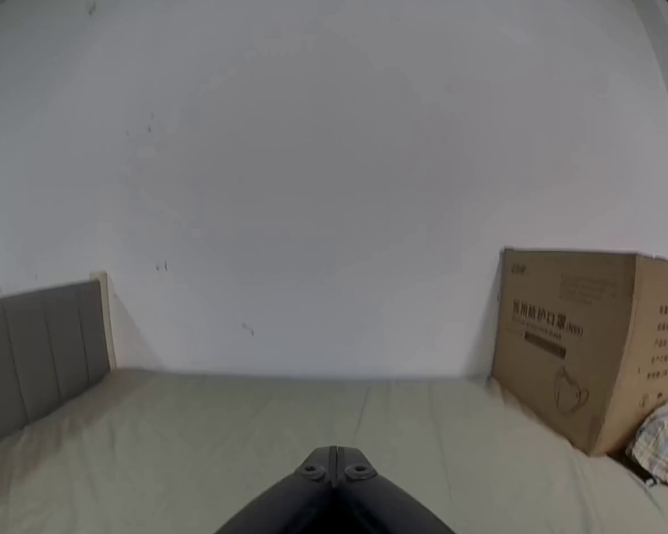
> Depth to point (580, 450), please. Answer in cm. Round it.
Approximately 54 cm.
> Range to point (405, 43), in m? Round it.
Approximately 1.05 m.
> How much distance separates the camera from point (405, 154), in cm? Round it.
Approximately 107 cm.
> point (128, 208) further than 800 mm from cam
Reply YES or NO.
YES.
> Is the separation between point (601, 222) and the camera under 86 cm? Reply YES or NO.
NO.
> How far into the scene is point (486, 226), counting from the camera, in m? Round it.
Approximately 1.09 m.
